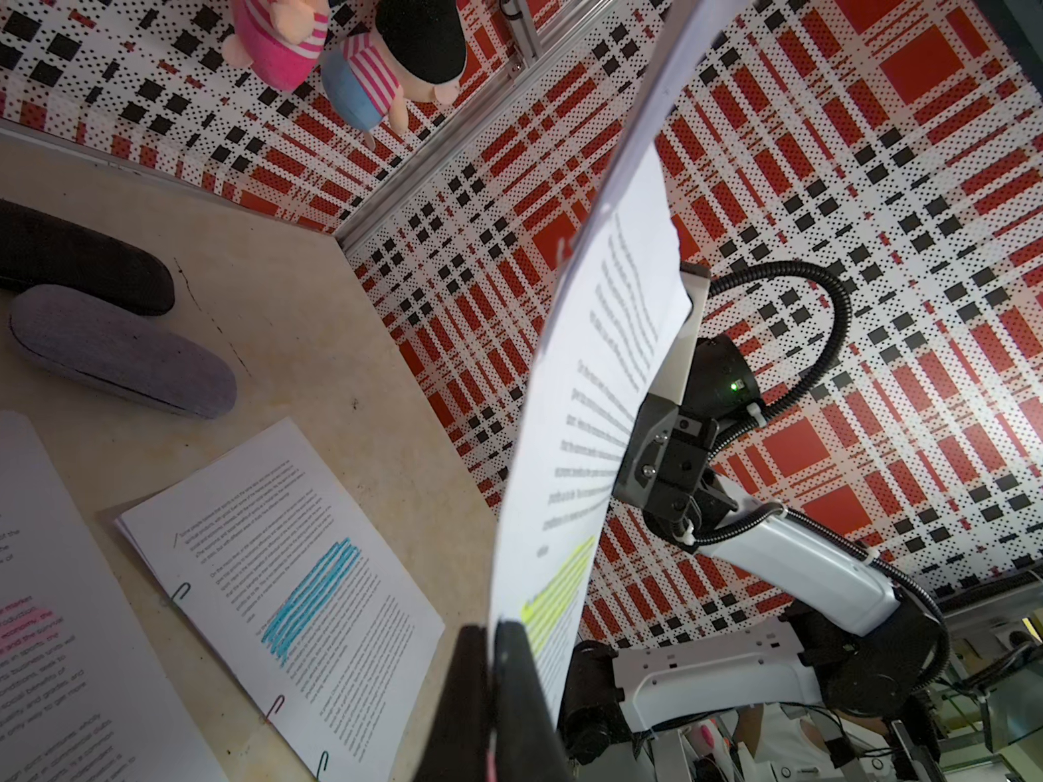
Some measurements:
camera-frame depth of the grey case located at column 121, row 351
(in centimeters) 34.9 cm.
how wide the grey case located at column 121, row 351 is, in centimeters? 6.2 cm.
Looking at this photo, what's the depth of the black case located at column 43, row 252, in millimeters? 339 mm.
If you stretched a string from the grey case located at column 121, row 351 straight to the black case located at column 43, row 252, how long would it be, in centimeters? 8.7 cm.
